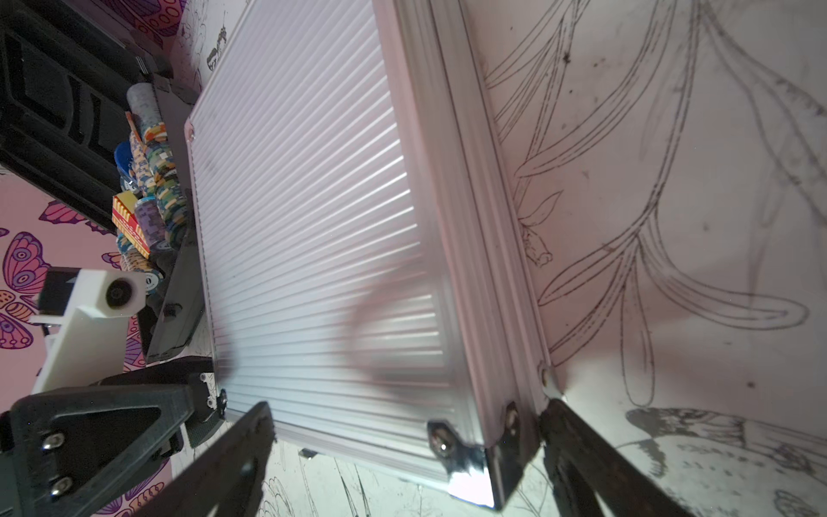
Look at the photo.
the silver ribbed poker set case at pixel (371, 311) vert. offset from the gripper's centerline, wrist cam: Up by 2.2 centimetres
the silver ribbed poker set case approach-axis distance ahead of gripper: 2.5 centimetres
side shift to align with the silver ribbed poker set case: Left by 1.4 centimetres
